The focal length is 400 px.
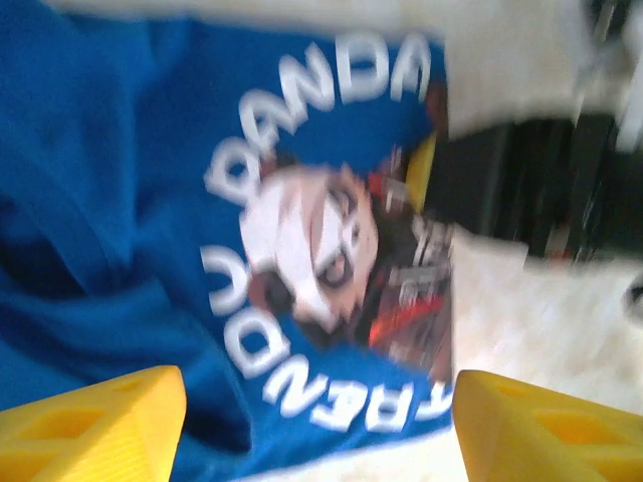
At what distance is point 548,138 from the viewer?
6.33 inches

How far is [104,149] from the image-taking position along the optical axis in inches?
6.33

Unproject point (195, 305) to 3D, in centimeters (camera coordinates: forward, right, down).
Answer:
(18.1, -5.5, 2.8)

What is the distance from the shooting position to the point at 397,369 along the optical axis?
224 millimetres

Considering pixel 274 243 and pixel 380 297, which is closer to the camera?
pixel 274 243

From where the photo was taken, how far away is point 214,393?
17.5cm

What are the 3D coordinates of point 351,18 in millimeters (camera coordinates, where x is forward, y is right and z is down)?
(226, 21, -130)

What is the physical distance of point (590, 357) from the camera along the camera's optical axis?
1.077ft

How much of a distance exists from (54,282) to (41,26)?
0.097 metres

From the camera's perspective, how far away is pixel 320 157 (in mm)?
210

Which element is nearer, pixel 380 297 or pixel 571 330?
pixel 380 297

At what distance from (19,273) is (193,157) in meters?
0.087

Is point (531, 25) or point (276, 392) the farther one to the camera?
point (531, 25)

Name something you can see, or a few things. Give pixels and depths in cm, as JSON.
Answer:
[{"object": "t-shirt", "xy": [100, 201], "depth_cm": 16.1}]

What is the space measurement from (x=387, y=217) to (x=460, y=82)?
11.1 cm

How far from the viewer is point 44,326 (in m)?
0.149

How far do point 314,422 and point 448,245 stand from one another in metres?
0.127

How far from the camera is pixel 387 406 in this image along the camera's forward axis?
9.07 inches
